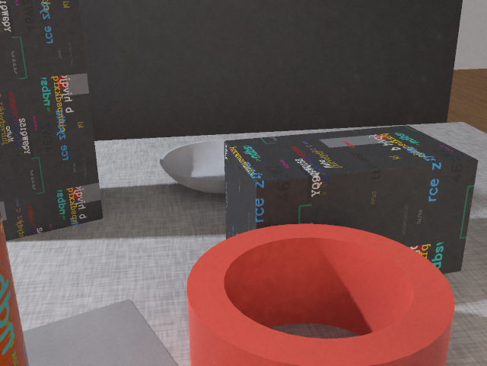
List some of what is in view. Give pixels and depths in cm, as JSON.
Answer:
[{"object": "box", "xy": [355, 187], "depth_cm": 28.4}]

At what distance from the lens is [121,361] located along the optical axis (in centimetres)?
25.1

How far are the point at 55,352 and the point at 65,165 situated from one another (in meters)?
0.148

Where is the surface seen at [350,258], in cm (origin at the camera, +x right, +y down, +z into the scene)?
(5.0, 3.5, 25.7)

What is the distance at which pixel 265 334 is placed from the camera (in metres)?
0.191

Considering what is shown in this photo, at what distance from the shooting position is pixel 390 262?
0.239 metres

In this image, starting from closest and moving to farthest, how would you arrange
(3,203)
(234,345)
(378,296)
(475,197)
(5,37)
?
(234,345)
(378,296)
(5,37)
(3,203)
(475,197)

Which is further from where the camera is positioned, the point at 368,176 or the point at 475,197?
the point at 475,197

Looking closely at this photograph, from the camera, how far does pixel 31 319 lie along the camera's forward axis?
28.2 centimetres

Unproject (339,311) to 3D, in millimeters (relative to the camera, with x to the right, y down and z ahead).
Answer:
(47, 63, 269)

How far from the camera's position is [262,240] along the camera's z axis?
0.842 feet

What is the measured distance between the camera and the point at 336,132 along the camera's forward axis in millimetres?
348

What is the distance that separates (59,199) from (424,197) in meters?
0.236

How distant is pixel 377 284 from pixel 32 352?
163 millimetres

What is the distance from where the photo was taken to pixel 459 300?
296mm

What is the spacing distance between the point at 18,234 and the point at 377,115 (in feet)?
1.499

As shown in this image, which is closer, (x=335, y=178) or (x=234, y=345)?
(x=234, y=345)

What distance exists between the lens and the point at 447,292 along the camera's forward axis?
0.703 feet
